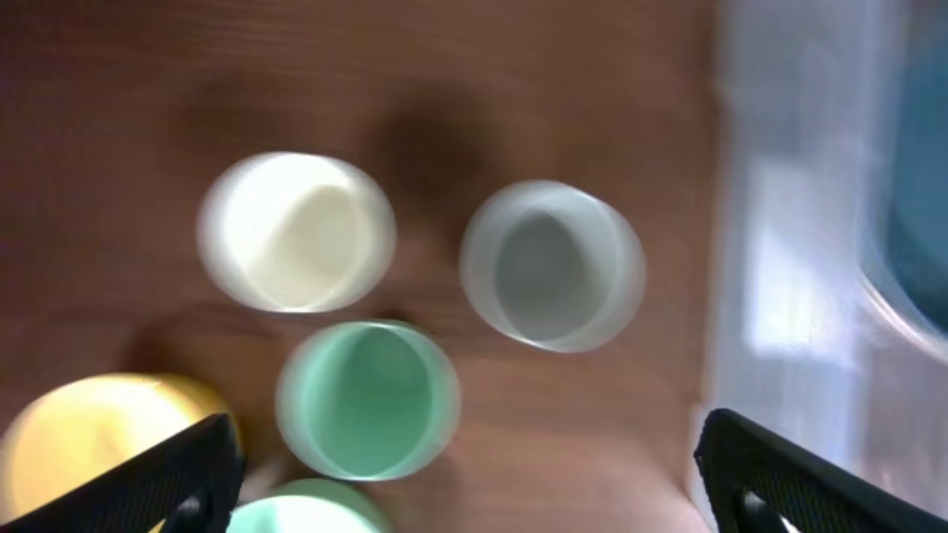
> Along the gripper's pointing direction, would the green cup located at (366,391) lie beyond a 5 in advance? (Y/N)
Y
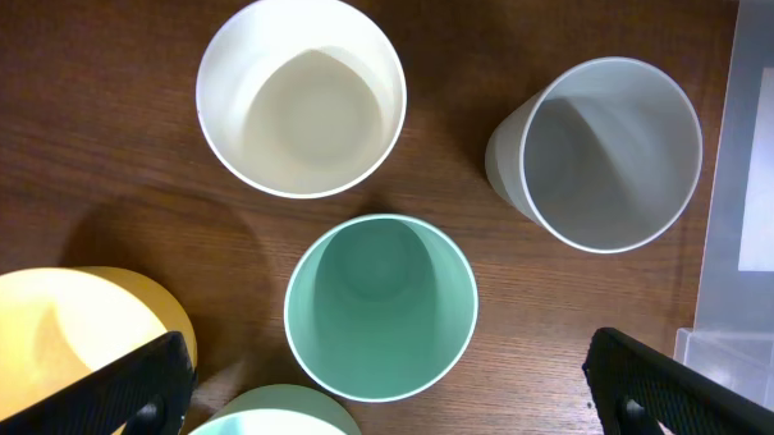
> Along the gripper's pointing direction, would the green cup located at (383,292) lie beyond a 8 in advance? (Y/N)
N
